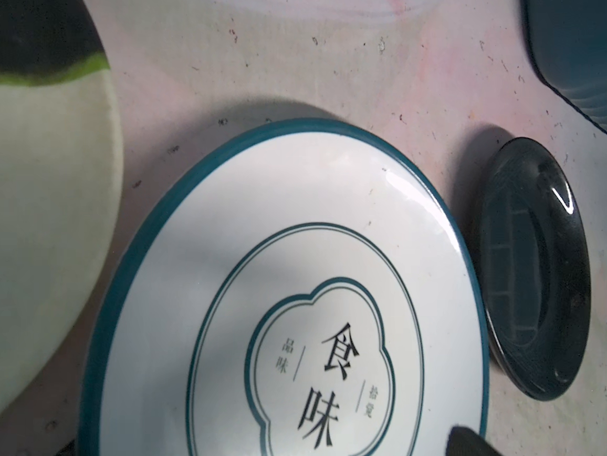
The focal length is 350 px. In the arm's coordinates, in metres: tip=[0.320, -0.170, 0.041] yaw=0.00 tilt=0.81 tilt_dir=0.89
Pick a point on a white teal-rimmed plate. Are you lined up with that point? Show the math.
White teal-rimmed plate: at (287, 365)
Spot straight below the gripper: (224, 417)
Gap right in the image ≈ 0.025 m
Gap up in the image ≈ 0.012 m
Image right, in the arm's axes = (cos(yaw), sin(yaw)) = (cos(0.00), sin(0.00)) = (1.000, 0.000)
Image up, in the arm's axes = (-sin(yaw), cos(yaw)) = (0.000, 1.000)
Move = gap right × image right + gap up × image up = 0.025 × (1.000, 0.000) + 0.012 × (0.000, 1.000) = (0.025, 0.012) m
New position = tip + move = (0.320, -0.170) + (0.025, 0.012) = (0.345, -0.158) m
Length of the move = √(0.025² + 0.012²) = 0.028 m
Lined up (within 0.02 m)? 0.028 ≥ 0.02, so no
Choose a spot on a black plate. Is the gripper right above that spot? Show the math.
Black plate: at (532, 262)
Spot straight below the gripper: (224, 417)
Gap right in the image ≈ 0.226 m
Gap up in the image ≈ 0.054 m
Image right, in the arm's axes = (cos(yaw), sin(yaw)) = (cos(0.00), sin(0.00)) = (1.000, 0.000)
Image up, in the arm's axes = (-sin(yaw), cos(yaw)) = (0.000, 1.000)
Move = gap right × image right + gap up × image up = 0.226 × (1.000, 0.000) + 0.054 × (0.000, 1.000) = (0.226, 0.054) m
New position = tip + move = (0.320, -0.170) + (0.226, 0.054) = (0.546, -0.116) m
Length of the move = √(0.226² + 0.054²) = 0.232 m
Lined up (within 0.02 m)? 0.232 ≥ 0.02, so no
